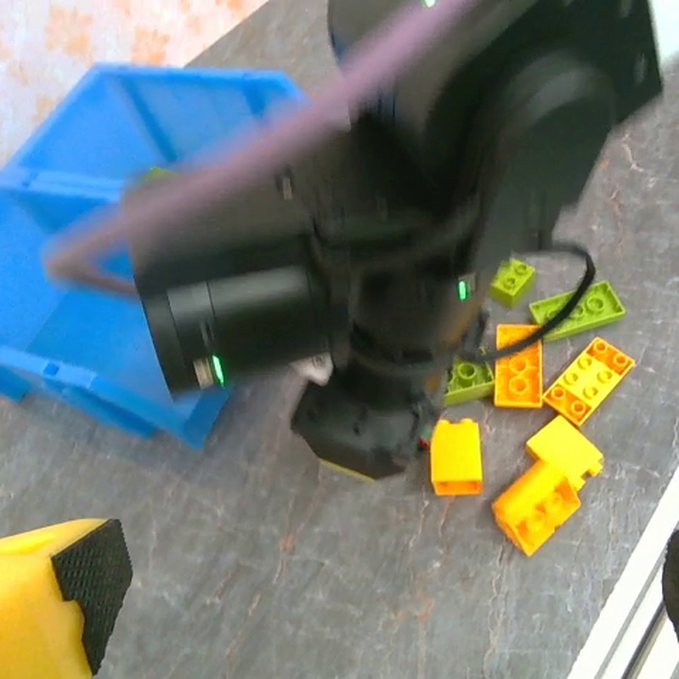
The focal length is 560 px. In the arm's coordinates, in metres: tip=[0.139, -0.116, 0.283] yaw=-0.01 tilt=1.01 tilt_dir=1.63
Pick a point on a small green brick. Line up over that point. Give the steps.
Small green brick: pixel (470, 378)
Where the gripper would land: (455, 643)
Gap right in the picture ≈ 0.020 m
Gap up in the picture ≈ 0.165 m
Picture right, in the arm's axes = (cos(yaw), sin(yaw)) = (cos(-0.01), sin(-0.01)) = (1.000, -0.010)
Picture up, in the arm's axes = (-sin(yaw), cos(yaw)) = (0.010, 1.000)
Move = gap right × picture right + gap up × picture up = 0.020 × (1.000, -0.010) + 0.165 × (0.010, 1.000) = (0.022, 0.165) m
Target = tip + move = (0.139, -0.116) + (0.022, 0.165) = (0.161, 0.049) m
Distance to move = √(0.022² + 0.165²) = 0.166 m
Lined up before moving (within 0.02 m)? 0.166 ≥ 0.02, so no
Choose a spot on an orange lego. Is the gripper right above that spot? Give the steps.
Orange lego: pixel (580, 389)
Where the gripper would land: (455, 643)
Gap right in the picture ≈ 0.095 m
Gap up in the picture ≈ 0.152 m
Picture right, in the arm's axes = (cos(yaw), sin(yaw)) = (cos(-0.01), sin(-0.01)) = (1.000, -0.010)
Picture up, in the arm's axes = (-sin(yaw), cos(yaw)) = (0.010, 1.000)
Move = gap right × picture right + gap up × picture up = 0.095 × (1.000, -0.010) + 0.152 × (0.010, 1.000) = (0.097, 0.151) m
Target = tip + move = (0.139, -0.116) + (0.097, 0.151) = (0.236, 0.035) m
Distance to move = √(0.097² + 0.151²) = 0.179 m
Lined up (within 0.02 m)? 0.179 ≥ 0.02, so no
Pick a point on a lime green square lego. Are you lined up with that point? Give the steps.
Lime green square lego: pixel (514, 279)
Where the gripper would land: (455, 643)
Gap right in the picture ≈ 0.061 m
Gap up in the picture ≈ 0.249 m
Picture right, in the arm's axes = (cos(yaw), sin(yaw)) = (cos(-0.01), sin(-0.01)) = (1.000, -0.010)
Picture up, in the arm's axes = (-sin(yaw), cos(yaw)) = (0.010, 1.000)
Move = gap right × picture right + gap up × picture up = 0.061 × (1.000, -0.010) + 0.249 × (0.010, 1.000) = (0.063, 0.248) m
Target = tip + move = (0.139, -0.116) + (0.063, 0.248) = (0.202, 0.132) m
Distance to move = √(0.063² + 0.248²) = 0.256 m
Lined up (within 0.02 m)? 0.256 ≥ 0.02, so no
